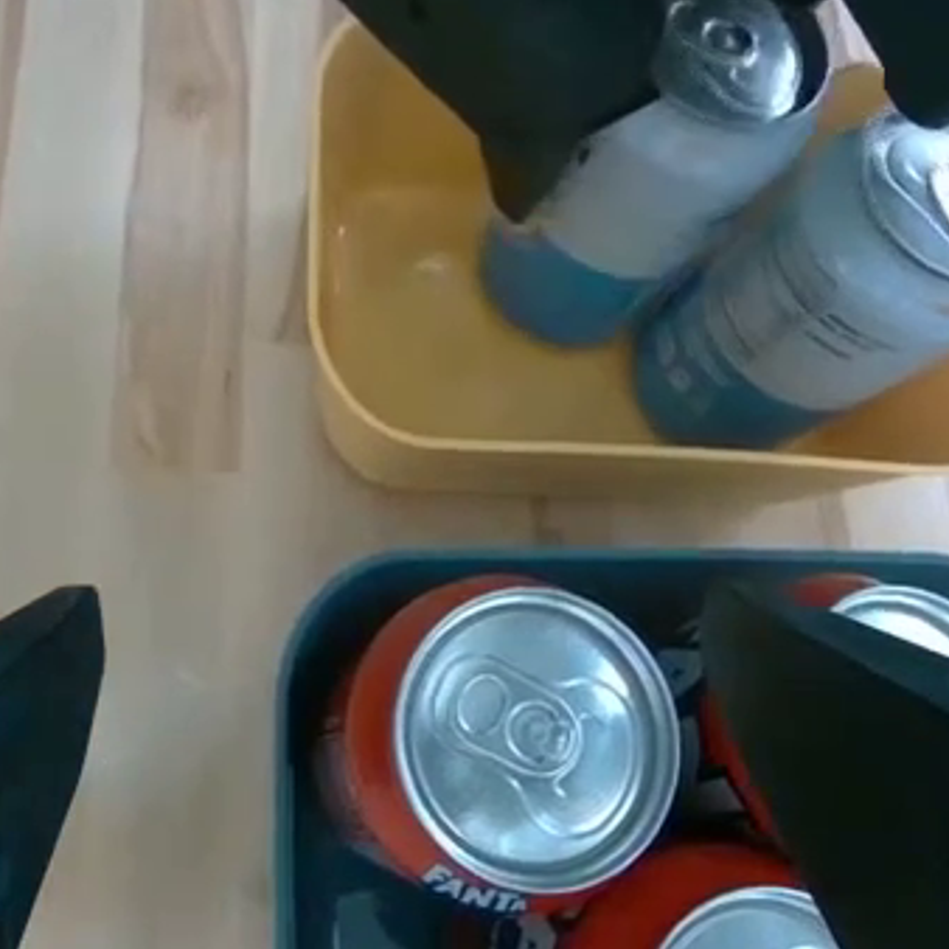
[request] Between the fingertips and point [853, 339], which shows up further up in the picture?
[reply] Point [853, 339].
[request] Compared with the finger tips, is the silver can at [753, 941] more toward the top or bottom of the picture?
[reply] Bottom.
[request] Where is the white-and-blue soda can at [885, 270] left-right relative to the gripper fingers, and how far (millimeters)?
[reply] 120mm right.
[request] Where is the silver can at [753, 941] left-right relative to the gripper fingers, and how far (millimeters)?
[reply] 62mm right.
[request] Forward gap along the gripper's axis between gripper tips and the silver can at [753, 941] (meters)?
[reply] About 0.025m.
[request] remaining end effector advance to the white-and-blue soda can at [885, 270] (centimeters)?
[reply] About 12.6cm.
